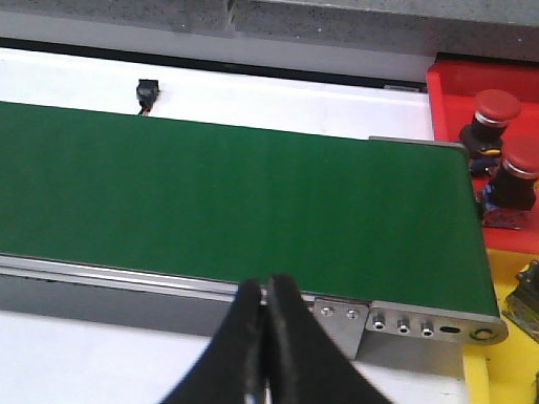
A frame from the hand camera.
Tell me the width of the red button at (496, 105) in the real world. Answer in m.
About 0.036 meters.
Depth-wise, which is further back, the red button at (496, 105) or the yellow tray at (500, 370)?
The red button, it's more distant.
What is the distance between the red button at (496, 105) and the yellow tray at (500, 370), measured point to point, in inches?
About 8.2 inches apart.
